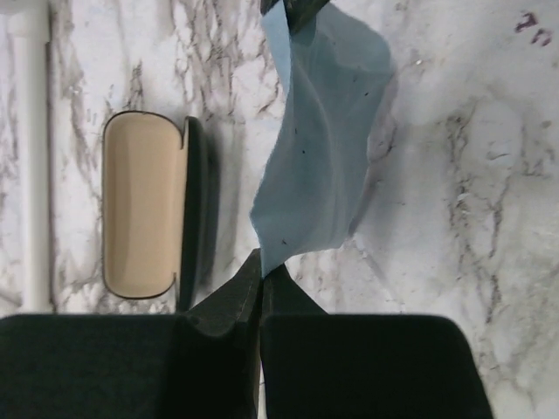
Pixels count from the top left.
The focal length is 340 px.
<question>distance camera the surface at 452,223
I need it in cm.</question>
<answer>20.6 centimeters.</answer>
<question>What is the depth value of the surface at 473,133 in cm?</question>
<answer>19.5 centimeters.</answer>
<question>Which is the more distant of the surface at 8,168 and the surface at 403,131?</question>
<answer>The surface at 8,168.</answer>
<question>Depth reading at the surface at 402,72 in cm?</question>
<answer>20.7 centimeters.</answer>
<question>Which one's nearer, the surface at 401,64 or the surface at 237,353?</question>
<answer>The surface at 237,353.</answer>
